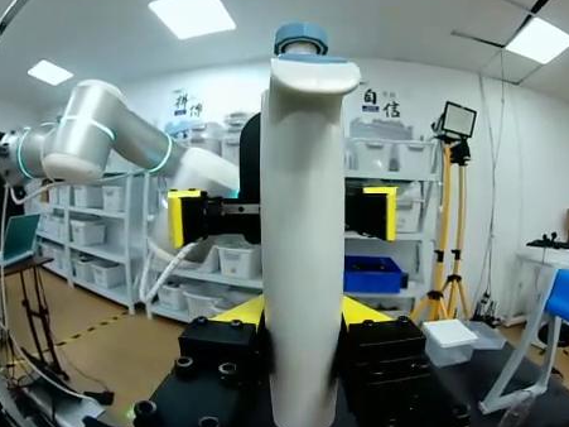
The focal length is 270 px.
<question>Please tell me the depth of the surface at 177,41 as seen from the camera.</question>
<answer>Its depth is about 204.6cm.</answer>
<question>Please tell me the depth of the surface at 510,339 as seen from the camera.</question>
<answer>Its depth is about 152.0cm.</answer>
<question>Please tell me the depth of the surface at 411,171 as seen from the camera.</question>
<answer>Its depth is about 171.2cm.</answer>
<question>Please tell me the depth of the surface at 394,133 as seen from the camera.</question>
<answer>Its depth is about 220.1cm.</answer>
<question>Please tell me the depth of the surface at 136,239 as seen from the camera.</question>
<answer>Its depth is about 251.6cm.</answer>
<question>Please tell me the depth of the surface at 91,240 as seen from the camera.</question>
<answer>Its depth is about 245.4cm.</answer>
